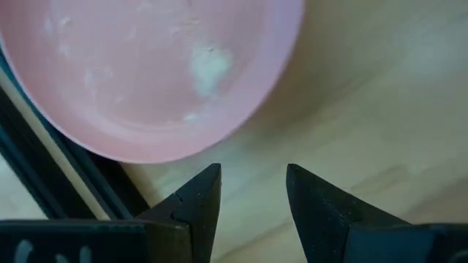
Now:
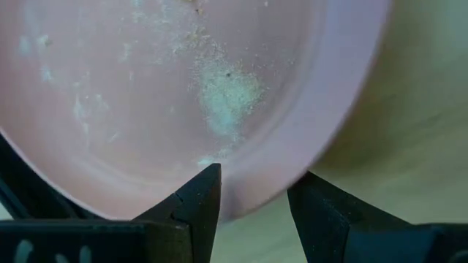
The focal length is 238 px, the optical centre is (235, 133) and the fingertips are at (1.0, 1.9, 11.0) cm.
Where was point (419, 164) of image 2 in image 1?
[338, 116]
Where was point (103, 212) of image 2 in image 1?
[108, 154]
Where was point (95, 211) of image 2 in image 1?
[101, 153]
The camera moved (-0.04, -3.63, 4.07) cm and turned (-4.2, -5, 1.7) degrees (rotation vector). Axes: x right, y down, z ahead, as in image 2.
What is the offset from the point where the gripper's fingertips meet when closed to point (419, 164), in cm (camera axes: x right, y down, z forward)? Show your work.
Match in image 1: (338, 116)
Lens distortion: small
Without the rotation = (338, 116) rotated by (4.2, 5, -1.7) degrees = (364, 94)
Parallax in y = 94 - 164 = -70 px
Pixels from centre = 94 - 133 = -39 px
Depth = (focal length × move down - pixels from centre × move ahead) / parallax = (238 × (-3.63) - (-39) × 4.07) / (-70) = (-863.94 - (-158.73)) / (-70) = -705.21 / (-70) = 10.1 cm
Right of the camera = (x - centre x) × depth / focal length = (419 - 235) × 10.1 / 238 = 7.8 cm
Down from the camera = (y - centre y) × depth / focal length = (164 - 133) × 10.1 / 238 = 1.3 cm
From the fingertips = (right, down, depth) - fingertips = (7.8, 1.3, 10.1) - (1.0, 1.9, 11.0) = (6.8, -0.6, -0.9) cm
If I closed now, would that point be between the fingertips? no
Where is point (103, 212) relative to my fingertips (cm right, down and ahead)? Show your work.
Match in image 1: (108, 154)
Lens distortion: small
Without the rotation = (108, 154) rotated by (4.2, 5, -1.7) degrees = (134, 139)
Parallax in y = 139 - 212 = -73 px
Pixels from centre = 139 - 133 = 6 px
Depth = (focal length × move down - pixels from centre × move ahead) / parallax = (238 × (-3.63) - 6 × 4.07) / (-73) = (-863.94 - 24.42) / (-73) = -888.36 / (-73) = 12.2 cm
Right of the camera = (x - centre x) × depth / focal length = (103 - 235) × 12.2 / 238 = -6.8 cm
Down from the camera = (y - centre y) × depth / focal length = (212 - 133) × 12.2 / 238 = 4.0 cm
From the fingertips = (right, down, depth) - fingertips = (-6.8, 4.0, 12.2) - (1.0, 1.9, 11.0) = (-7.8, 2.1, 1.2) cm
If I closed now, would that point be between the fingertips? no
